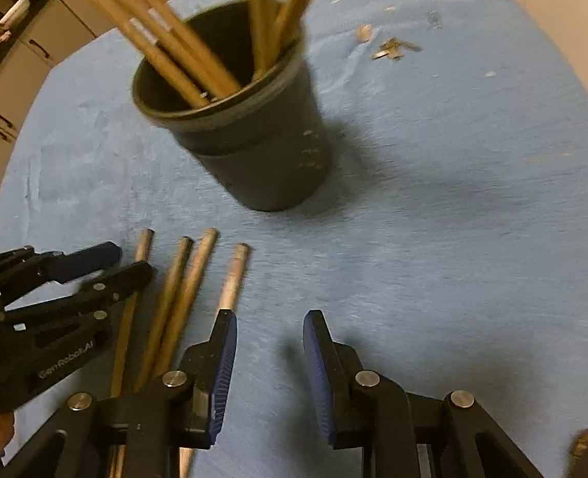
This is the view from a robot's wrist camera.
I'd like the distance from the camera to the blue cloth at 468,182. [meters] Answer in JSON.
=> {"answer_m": 0.169}
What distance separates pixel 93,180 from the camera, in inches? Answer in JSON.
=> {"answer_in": 9.6}
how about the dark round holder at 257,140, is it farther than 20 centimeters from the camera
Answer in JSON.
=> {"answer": false}
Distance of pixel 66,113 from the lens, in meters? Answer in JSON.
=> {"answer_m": 0.304}
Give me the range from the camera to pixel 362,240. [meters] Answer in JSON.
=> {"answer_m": 0.174}
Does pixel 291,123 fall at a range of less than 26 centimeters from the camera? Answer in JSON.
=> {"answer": true}
